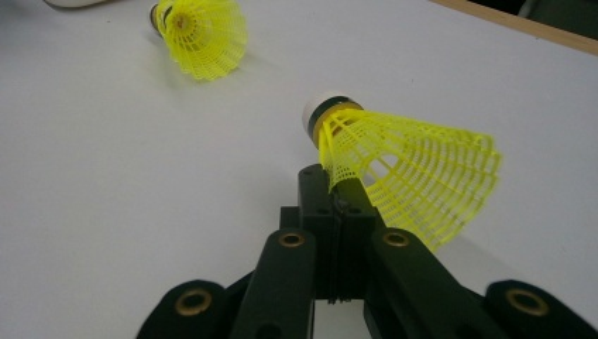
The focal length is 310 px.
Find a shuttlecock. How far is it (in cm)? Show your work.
Position in the image: (200, 24)
Edges: (165, 40), (246, 40)
Size in pixels = 246 - 165 = 81 px
Actual size: about 6.2 cm
Depth = focal length * actual size / size in pixels = 310 * 6.2 / 81 = 23.7 cm
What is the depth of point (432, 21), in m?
0.333
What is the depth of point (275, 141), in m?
0.204
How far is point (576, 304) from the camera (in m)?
0.144
